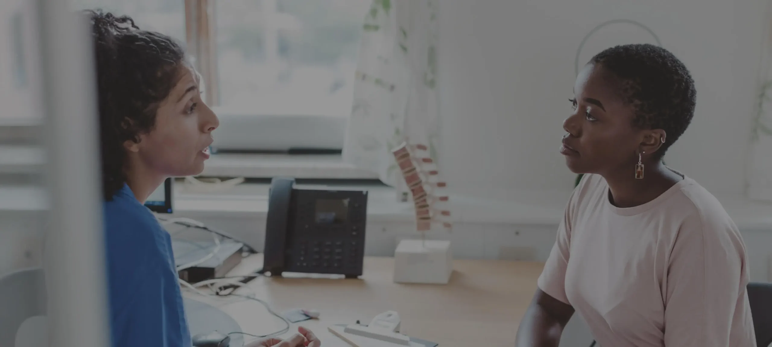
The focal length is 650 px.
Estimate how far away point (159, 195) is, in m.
1.66
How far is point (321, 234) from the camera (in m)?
1.65
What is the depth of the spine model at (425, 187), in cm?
165.8
